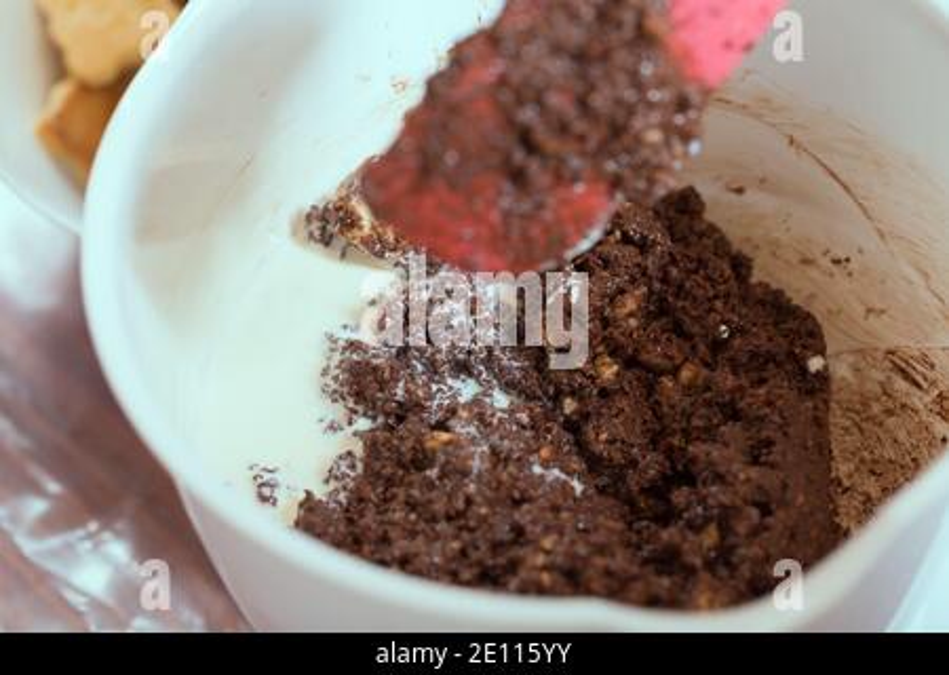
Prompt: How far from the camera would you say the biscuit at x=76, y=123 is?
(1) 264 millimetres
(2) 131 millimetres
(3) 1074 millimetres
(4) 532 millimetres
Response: (4)

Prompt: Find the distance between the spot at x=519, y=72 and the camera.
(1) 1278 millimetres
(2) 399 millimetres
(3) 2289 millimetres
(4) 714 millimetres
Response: (2)

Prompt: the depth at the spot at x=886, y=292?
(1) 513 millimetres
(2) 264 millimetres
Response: (1)

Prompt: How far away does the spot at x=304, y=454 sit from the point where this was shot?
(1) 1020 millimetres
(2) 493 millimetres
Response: (2)

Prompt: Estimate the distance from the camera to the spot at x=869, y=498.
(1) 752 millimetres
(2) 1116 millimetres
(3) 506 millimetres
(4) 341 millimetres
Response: (3)

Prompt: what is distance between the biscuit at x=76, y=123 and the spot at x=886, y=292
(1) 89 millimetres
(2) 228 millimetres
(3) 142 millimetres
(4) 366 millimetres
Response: (2)

